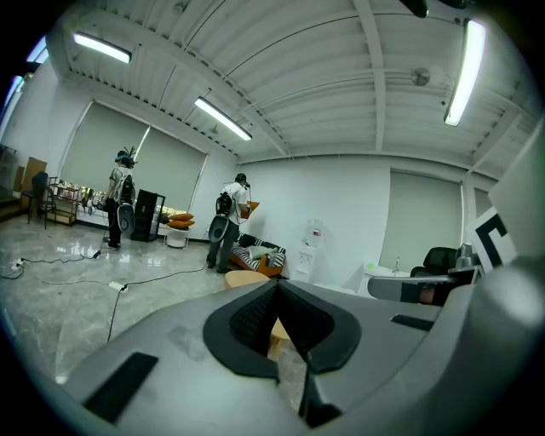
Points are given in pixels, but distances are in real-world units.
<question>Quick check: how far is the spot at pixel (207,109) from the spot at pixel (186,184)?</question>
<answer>2.10 m</answer>
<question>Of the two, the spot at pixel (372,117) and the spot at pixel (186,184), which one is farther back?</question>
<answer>The spot at pixel (186,184)</answer>
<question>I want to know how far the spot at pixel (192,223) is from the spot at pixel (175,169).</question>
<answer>1.43 m</answer>
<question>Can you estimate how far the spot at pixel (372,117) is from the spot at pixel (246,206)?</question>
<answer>2.44 m</answer>
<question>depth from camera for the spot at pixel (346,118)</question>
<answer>1.51 m</answer>
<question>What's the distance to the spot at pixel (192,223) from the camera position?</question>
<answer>2.59 m</answer>
